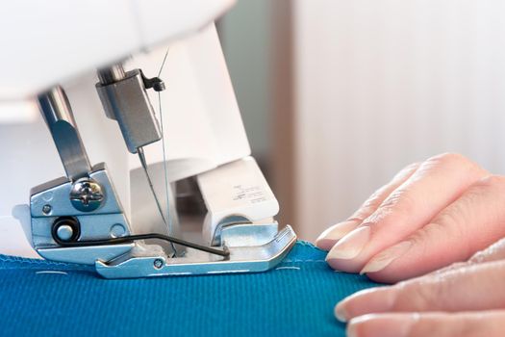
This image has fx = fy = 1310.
What's the distance to the presser foot at pixel 197,260 from the camera position? Roughly is fine. -> Approx. 25 centimeters.
What is the maximum extent of the metal presser foot at pixel 130,254? Roughly is fine. -> Approx. 5 centimeters.
Please work out how wide the metal presser foot at pixel 130,254 is. Roughly is fine. -> Approx. 2 centimeters.
Along its longest axis, how long is the presser foot at pixel 197,260? Roughly is fine. -> Approx. 4 centimeters.
